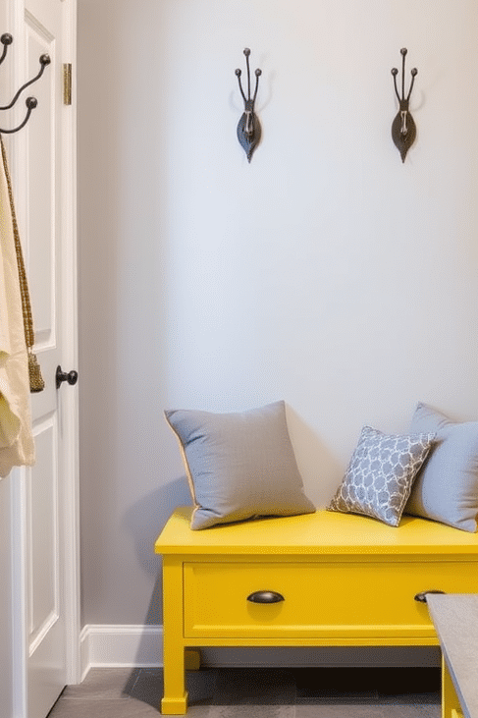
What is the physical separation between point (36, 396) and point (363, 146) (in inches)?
51.2

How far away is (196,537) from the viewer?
10.6 feet

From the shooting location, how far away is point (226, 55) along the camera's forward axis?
11.8 ft

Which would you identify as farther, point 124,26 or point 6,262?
point 124,26

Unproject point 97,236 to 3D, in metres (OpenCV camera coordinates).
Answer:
(-0.45, -0.39, 3.62)

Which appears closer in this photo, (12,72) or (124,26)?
(12,72)

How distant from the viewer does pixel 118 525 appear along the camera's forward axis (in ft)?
12.0

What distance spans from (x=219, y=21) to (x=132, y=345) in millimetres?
1069

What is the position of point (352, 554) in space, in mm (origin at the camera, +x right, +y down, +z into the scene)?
(325, 557, 3163)

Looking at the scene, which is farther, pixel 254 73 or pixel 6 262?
pixel 254 73

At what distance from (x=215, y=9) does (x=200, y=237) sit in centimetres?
72

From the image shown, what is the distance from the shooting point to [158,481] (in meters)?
3.65

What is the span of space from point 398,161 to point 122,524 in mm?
1472

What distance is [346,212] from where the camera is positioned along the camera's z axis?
3.57 m

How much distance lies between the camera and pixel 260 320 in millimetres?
3604

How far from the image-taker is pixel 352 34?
3.54m

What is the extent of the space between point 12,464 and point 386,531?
128 centimetres

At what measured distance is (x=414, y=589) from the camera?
317 cm

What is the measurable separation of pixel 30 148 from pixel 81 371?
0.84 metres

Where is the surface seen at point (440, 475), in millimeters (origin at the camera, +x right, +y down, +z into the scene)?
(603, 350, 3303)

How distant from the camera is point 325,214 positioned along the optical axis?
3.57m
